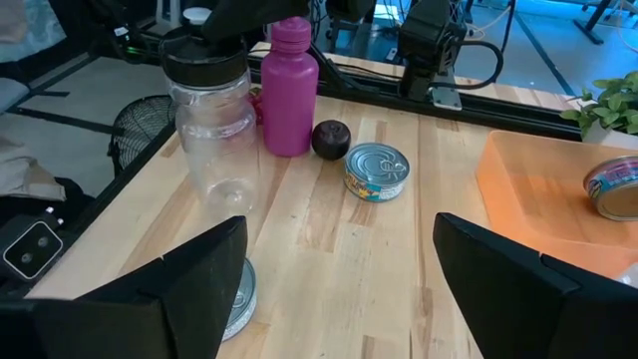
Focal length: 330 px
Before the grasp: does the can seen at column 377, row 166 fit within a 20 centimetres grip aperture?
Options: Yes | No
Yes
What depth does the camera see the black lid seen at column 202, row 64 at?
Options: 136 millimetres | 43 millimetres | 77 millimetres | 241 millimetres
241 millimetres
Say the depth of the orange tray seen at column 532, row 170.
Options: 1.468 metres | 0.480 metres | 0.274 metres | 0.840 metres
0.480 metres
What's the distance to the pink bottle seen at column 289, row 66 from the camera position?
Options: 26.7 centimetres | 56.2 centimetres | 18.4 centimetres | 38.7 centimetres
38.7 centimetres
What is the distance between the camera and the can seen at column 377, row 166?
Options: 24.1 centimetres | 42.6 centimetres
42.6 centimetres
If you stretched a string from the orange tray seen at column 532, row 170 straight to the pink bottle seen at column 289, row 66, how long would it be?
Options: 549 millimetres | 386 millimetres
386 millimetres
